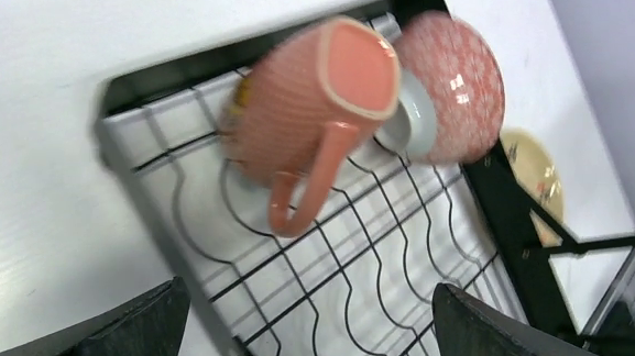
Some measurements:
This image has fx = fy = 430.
- the mug at 321,90 real-world length: 111 mm
- depth to the small pink-patterned bowl at 439,48: 288 mm
